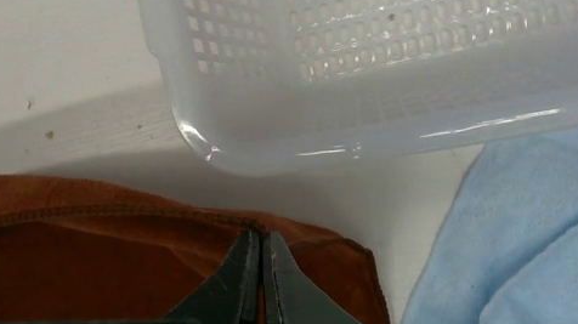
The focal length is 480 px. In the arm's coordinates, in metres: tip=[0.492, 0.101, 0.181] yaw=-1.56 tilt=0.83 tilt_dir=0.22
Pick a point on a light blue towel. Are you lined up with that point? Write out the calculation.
Light blue towel: pixel (538, 257)
Spot straight below the gripper: (322, 196)
Error right in the picture ≈ 0.127 m
Error up in the picture ≈ -0.032 m
Picture right, in the arm's axes = (cos(yaw), sin(yaw)) = (cos(-1.56), sin(-1.56)) = (0.011, -1.000)
Picture up, in the arm's axes = (-sin(yaw), cos(yaw)) = (1.000, 0.011)
Move = error right · picture right + error up · picture up = 0.127 · (0.011, -1.000) + (-0.032) · (1.000, 0.011) = (-0.031, -0.127) m
Target = tip + move = (0.492, 0.101) + (-0.031, -0.127) = (0.461, -0.026) m
Length of the move = √((-0.031)² + (-0.127)²) = 0.131 m
Lined up (within 0.02 m)? 0.131 ≥ 0.02, so no
